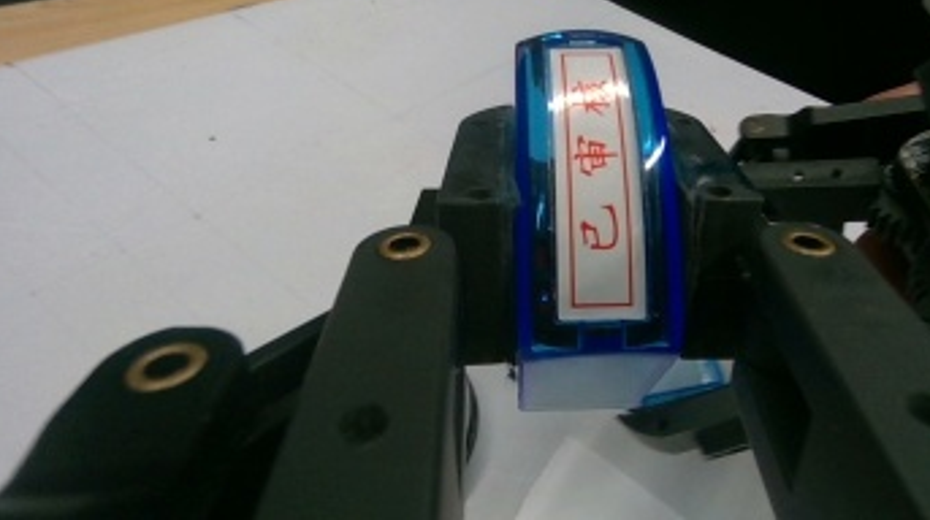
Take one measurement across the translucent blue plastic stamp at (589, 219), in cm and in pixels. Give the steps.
Actual span ≈ 2.3 cm
Edge pixels: (519, 219), (676, 219)
Apparent span = 676 − 519 = 157 px
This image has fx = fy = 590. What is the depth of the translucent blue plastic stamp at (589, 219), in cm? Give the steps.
Distance = focal length × actual span ÷ apparent span = 590 × 2.3 ÷ 157 = 8.6 cm
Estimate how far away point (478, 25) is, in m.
0.45
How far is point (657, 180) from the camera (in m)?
0.09
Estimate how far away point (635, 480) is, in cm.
20.7
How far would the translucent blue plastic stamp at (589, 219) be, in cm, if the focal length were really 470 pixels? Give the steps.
Distance = focal length × actual span ÷ apparent span = 470 × 2.3 ÷ 157 = 6.9 cm
